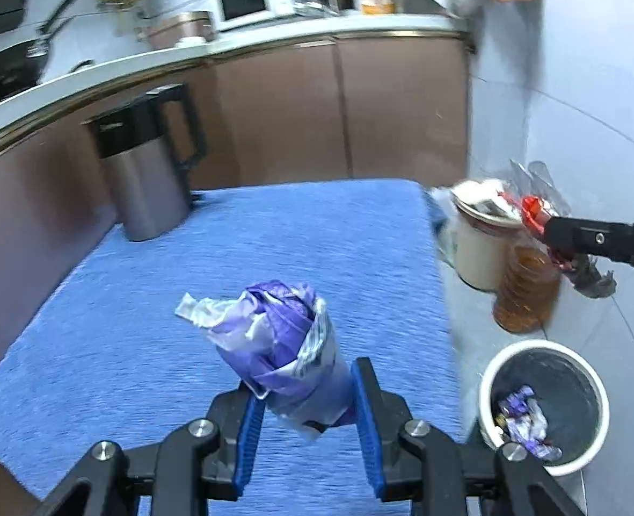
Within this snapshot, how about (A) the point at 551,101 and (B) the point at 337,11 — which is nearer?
(A) the point at 551,101

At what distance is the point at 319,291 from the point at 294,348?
272 mm

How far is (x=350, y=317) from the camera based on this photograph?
0.325 meters

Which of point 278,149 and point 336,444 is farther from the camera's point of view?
point 278,149

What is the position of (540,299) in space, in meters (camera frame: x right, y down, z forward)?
(0.592, 0.098, 0.722)

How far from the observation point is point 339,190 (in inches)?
22.28

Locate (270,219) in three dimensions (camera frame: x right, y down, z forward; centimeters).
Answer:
(-7.2, -6.1, 51.3)

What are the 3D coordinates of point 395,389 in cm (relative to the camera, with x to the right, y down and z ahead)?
(6.5, 10.7, 25.1)

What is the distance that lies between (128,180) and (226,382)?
15.35 inches

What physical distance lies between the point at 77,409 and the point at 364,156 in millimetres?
1154

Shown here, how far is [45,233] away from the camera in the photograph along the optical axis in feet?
1.445

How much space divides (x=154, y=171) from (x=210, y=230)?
0.471 feet

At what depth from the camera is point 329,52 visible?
96.5 cm

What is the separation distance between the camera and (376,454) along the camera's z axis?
70mm

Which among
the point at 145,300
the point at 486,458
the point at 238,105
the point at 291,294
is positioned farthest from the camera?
the point at 238,105

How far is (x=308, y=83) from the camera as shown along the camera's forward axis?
1.043m

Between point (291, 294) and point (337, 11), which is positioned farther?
point (337, 11)

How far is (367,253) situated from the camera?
0.406m

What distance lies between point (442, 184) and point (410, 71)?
452mm

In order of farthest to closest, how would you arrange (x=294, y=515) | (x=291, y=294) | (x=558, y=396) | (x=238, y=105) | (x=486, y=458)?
(x=238, y=105), (x=558, y=396), (x=294, y=515), (x=291, y=294), (x=486, y=458)

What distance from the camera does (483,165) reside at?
3.182ft

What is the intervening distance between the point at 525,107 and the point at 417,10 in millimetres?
786

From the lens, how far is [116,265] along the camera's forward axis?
0.475 m
